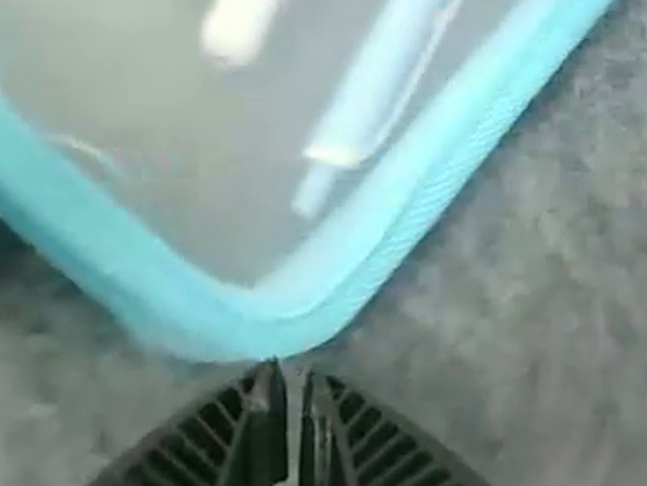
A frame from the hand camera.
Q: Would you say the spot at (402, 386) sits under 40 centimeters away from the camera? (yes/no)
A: Yes
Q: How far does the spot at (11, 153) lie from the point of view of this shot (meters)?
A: ~0.135 meters
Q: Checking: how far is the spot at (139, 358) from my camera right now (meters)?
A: ~0.157 meters
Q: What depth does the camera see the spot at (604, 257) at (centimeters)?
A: ~17.9 centimeters
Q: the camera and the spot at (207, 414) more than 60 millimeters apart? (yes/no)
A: Yes
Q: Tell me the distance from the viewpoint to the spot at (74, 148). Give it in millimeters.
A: ~160 millimeters
